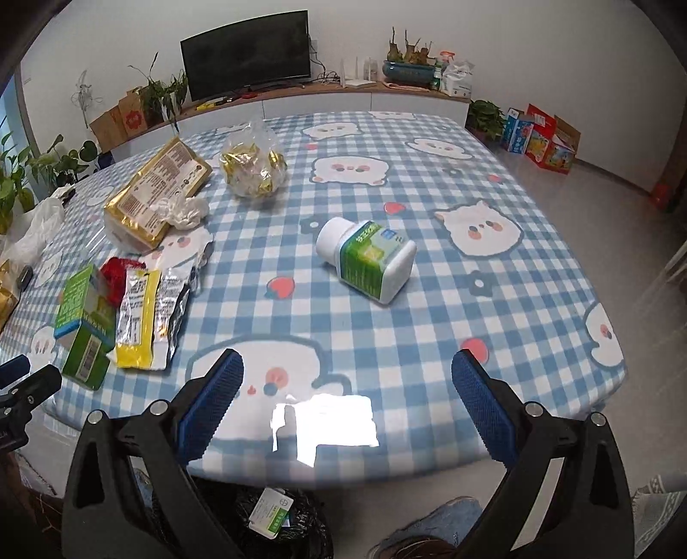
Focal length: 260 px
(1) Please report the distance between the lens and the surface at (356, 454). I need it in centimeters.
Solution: about 13.4 centimeters
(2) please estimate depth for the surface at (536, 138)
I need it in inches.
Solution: about 53.4 inches
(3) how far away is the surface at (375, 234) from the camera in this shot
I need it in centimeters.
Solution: about 18.5 centimeters
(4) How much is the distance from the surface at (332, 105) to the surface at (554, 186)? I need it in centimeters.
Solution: about 149.4 centimeters
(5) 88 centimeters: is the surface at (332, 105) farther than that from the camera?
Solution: yes
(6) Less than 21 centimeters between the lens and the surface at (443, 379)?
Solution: yes
